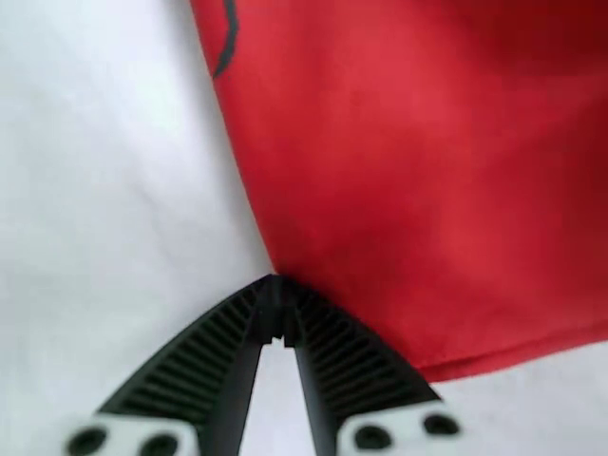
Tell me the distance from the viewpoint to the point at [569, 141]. 4.8 inches
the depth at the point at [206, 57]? 4.6 inches
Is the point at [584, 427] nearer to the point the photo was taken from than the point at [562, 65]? No
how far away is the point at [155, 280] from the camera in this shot 5.2 inches
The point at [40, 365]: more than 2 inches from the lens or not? Yes
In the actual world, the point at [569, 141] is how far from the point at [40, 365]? 6.8 inches
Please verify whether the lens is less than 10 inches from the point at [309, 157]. Yes
